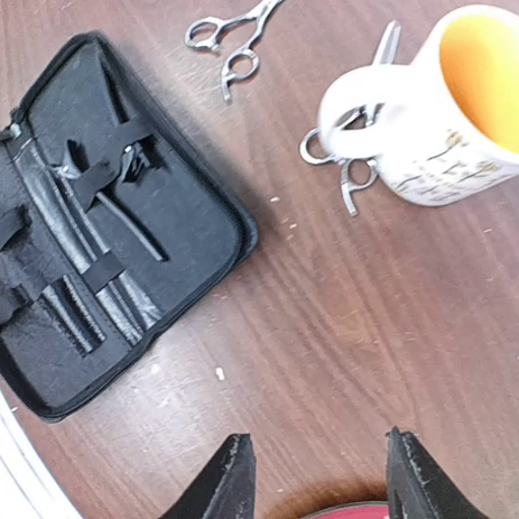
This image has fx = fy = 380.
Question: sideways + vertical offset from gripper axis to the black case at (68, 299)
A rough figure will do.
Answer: It's 172 mm to the left and 35 mm down in the gripper's frame.

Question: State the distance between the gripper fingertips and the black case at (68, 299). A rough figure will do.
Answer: It's 217 mm.

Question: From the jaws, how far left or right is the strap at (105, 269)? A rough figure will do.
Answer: 145 mm to the left or so.

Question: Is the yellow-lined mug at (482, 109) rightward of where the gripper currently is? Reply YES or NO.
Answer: YES

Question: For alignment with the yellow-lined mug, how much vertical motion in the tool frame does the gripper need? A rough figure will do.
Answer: You need 81 mm up.

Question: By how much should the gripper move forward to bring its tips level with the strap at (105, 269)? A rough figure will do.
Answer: 144 mm forward.

